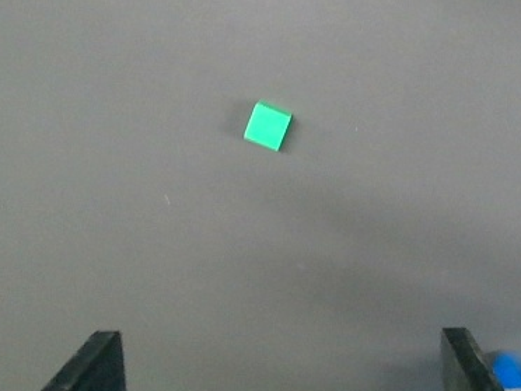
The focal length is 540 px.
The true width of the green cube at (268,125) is 38 millimetres.
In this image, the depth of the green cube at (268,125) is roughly 543 millimetres.
